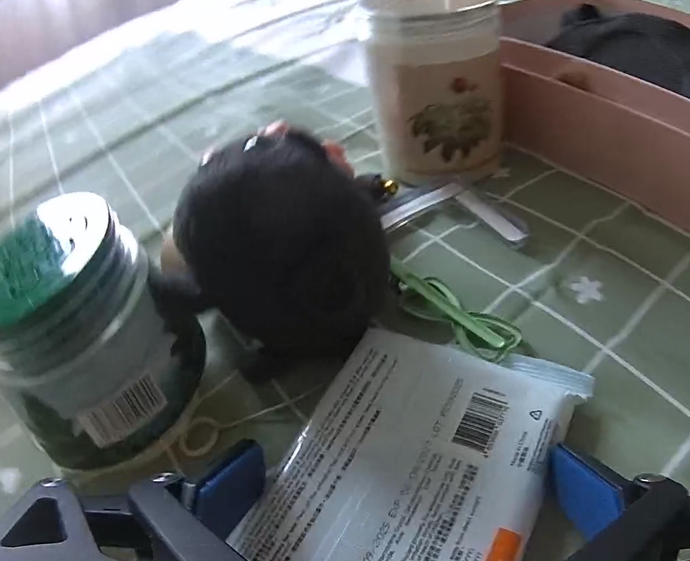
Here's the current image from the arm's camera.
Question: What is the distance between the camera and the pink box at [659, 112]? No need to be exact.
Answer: Around 8 inches.

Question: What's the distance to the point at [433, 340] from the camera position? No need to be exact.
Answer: Around 8 inches.

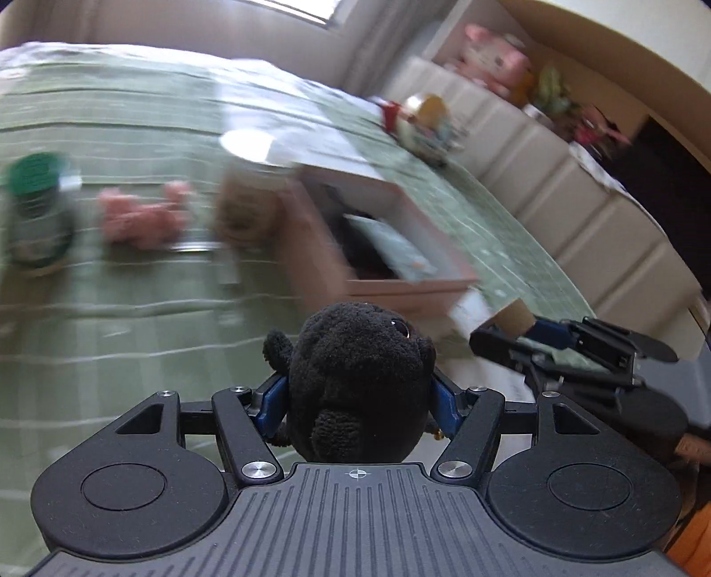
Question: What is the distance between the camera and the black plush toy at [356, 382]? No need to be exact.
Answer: Around 4 inches.

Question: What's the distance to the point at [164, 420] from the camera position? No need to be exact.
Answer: Around 3 inches.

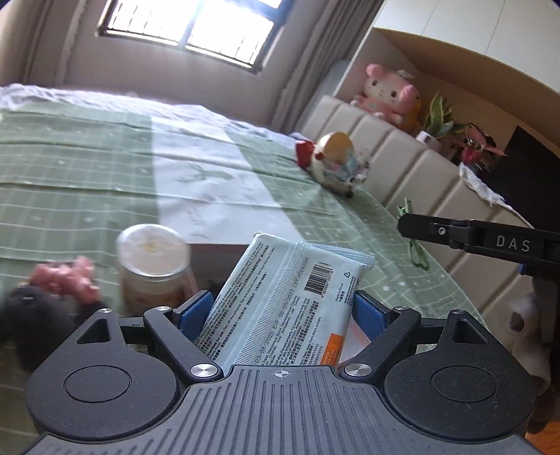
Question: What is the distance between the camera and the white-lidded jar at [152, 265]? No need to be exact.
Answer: Around 8 inches.

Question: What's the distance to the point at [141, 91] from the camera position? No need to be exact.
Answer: Around 61 inches.

